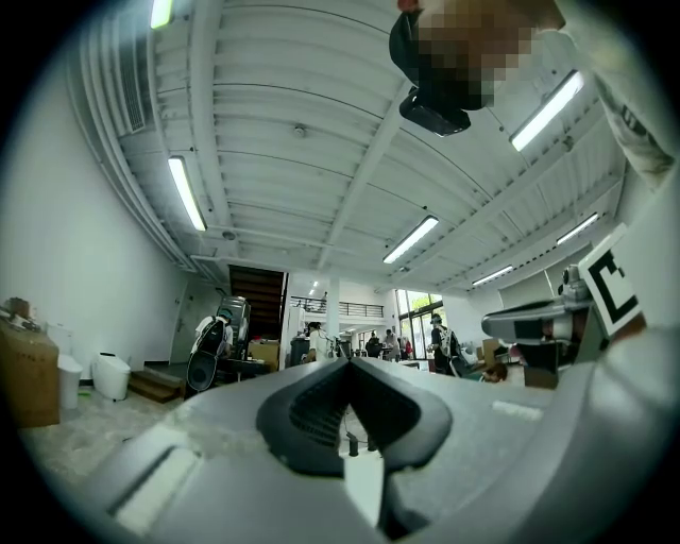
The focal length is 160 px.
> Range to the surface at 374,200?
191.4 cm.
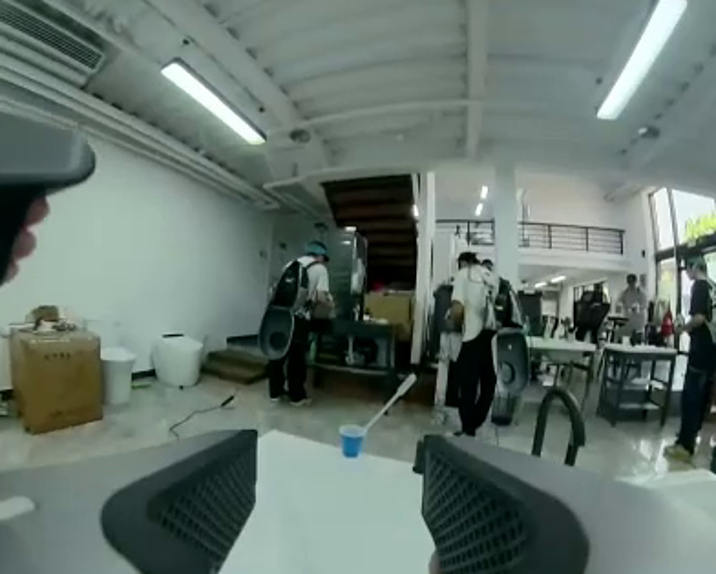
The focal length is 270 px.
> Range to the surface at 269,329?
232.0 cm.
